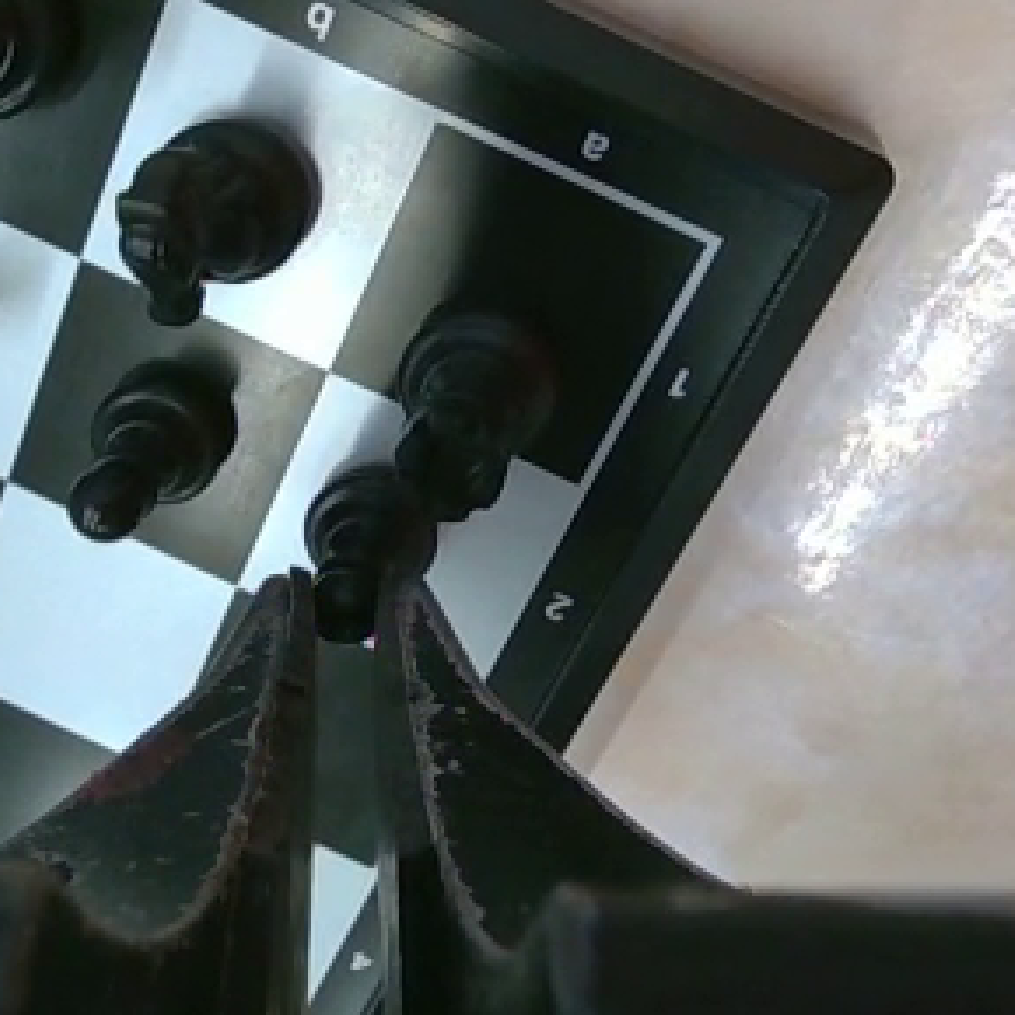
Input: Hit the black pawn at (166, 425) from its right side, as seen in the image: would it move toward the picture's middle?
Output: No
Input: Would a gripper entering from the left border of the photo reach the black pawn sooner than one entering from the right border?
Output: Yes
